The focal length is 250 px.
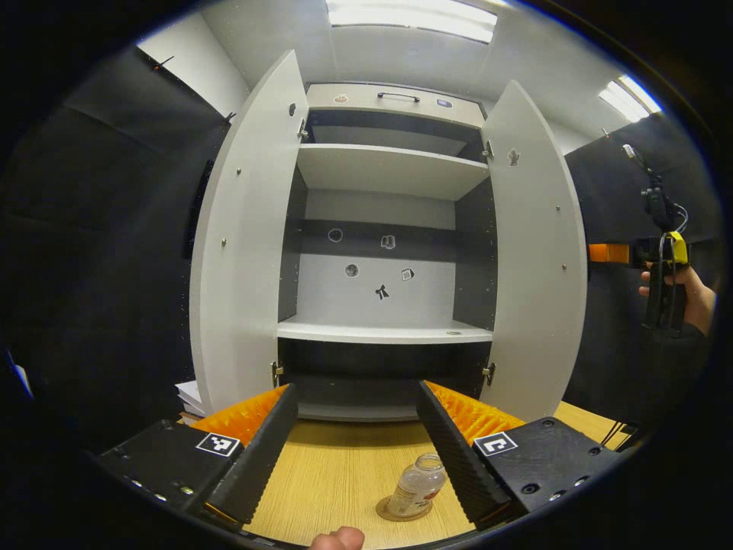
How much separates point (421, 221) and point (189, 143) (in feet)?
3.216

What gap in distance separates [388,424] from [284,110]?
0.856m

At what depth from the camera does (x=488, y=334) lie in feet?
1.507

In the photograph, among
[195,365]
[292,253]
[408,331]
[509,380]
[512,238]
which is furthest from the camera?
[292,253]

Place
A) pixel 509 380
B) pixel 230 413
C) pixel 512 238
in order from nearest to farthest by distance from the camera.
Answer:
pixel 230 413
pixel 509 380
pixel 512 238

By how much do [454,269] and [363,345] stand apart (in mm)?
383

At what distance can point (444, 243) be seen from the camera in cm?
72.7

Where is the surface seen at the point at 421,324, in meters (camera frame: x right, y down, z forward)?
(0.167, 0.170, 0.718)

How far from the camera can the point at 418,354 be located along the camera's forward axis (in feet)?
2.253

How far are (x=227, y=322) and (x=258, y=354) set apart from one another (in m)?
0.116

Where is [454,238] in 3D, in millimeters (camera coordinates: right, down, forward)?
(280, -131, 731)

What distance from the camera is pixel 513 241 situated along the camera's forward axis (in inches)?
16.47

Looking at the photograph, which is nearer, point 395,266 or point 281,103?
point 281,103

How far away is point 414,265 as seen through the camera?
0.717 m

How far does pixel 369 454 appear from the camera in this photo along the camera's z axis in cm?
41.5

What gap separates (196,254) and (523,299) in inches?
19.20

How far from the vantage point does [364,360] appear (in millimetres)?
672

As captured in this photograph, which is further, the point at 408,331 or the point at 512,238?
the point at 408,331

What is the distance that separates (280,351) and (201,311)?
30.4cm

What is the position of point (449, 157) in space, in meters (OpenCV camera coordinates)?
(0.193, -0.307, 0.481)

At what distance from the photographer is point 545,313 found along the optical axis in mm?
315

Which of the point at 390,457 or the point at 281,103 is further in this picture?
the point at 390,457

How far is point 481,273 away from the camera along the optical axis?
0.562m
